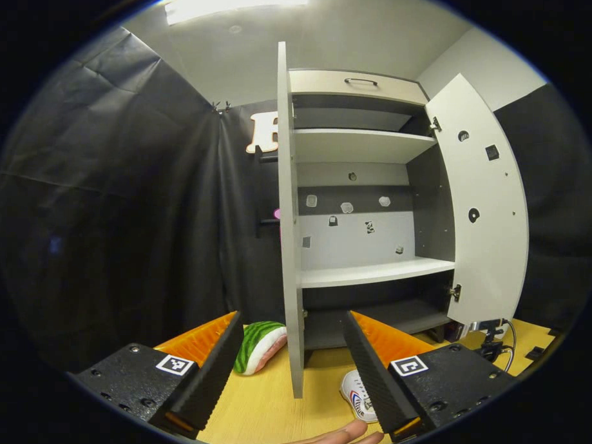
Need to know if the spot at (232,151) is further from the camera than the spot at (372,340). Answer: Yes.
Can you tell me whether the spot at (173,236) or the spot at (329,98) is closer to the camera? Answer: spot at (329,98)
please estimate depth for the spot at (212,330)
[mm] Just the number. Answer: 110
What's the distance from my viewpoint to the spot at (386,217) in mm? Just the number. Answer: 716
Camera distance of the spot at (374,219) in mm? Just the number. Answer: 718
